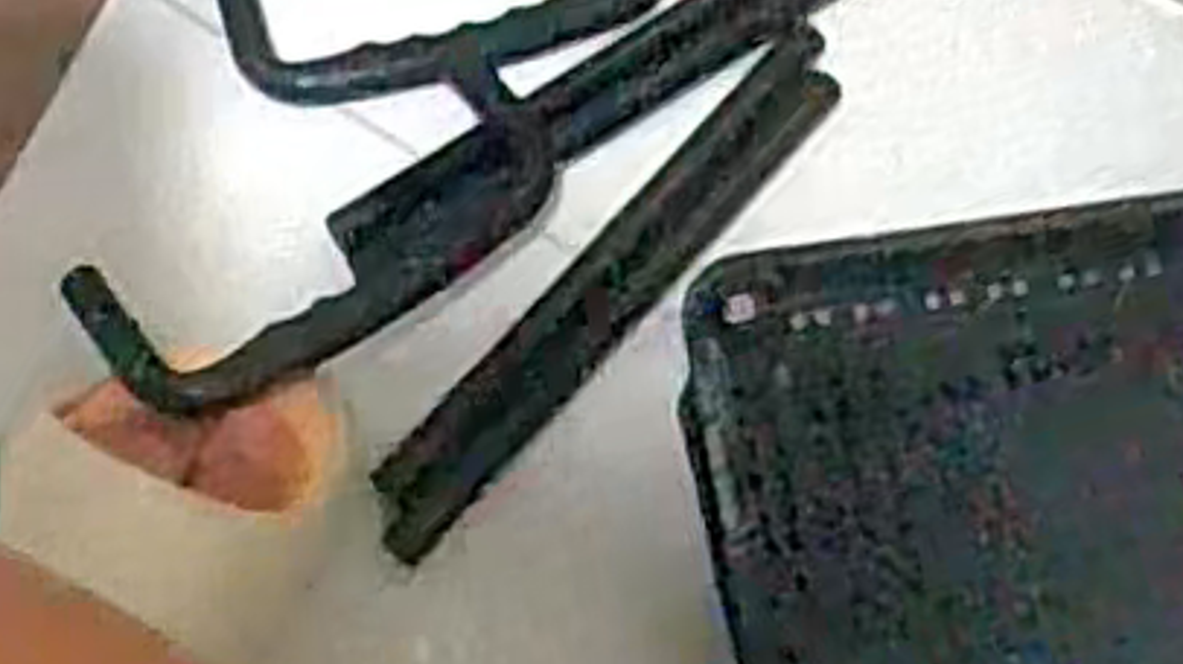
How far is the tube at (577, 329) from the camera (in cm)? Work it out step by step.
Edge pixels: (818, 61), (381, 532)
True size ≈ 25.8 cm
Apparent size = √((818 − 381)² + (532 − 61)²) = 643 px
Focal length ≈ 1800 px
Distance = focal length × true size / apparent size = 1800 × 25.8 / 643 = 72.2 cm
